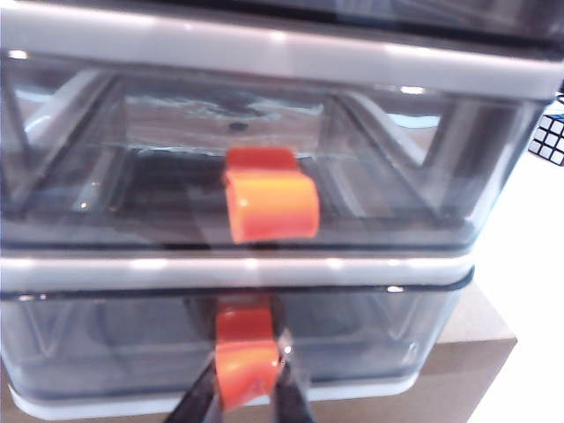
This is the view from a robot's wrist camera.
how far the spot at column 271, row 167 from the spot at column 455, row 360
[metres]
0.128 metres

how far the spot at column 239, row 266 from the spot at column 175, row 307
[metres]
0.022 metres

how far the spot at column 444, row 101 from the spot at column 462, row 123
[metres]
0.009 metres

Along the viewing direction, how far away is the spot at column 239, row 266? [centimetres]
10.5 centimetres

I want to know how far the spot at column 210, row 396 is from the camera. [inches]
3.2 inches

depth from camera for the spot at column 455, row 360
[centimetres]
16.9 centimetres

